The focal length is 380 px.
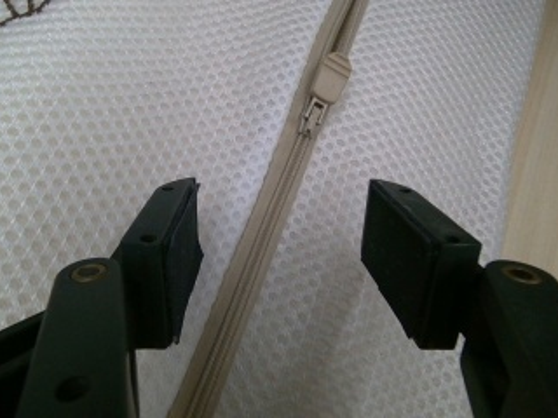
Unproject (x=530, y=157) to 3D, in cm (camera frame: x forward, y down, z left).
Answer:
(16.0, -2.1, -10.2)

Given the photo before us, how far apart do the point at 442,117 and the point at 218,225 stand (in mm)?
106

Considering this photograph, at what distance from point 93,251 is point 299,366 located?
0.207 ft

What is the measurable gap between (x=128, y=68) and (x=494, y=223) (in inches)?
5.61

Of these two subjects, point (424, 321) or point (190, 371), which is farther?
point (190, 371)

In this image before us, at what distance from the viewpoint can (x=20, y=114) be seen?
109 mm

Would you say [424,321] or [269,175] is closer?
[424,321]

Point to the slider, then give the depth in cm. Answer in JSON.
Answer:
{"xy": [323, 86], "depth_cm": 13.5}

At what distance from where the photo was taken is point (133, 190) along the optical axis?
103 millimetres

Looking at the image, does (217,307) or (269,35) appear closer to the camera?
(217,307)

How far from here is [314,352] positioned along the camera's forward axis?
0.10 metres

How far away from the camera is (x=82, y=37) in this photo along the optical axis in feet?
0.42

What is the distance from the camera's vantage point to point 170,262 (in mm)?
72

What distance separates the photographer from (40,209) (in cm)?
9.6

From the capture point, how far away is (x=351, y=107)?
14.6cm

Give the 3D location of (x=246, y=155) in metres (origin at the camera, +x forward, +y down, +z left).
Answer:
(0.116, -0.016, 0.010)

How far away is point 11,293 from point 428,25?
7.29 inches

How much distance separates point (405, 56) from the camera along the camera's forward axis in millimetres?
161
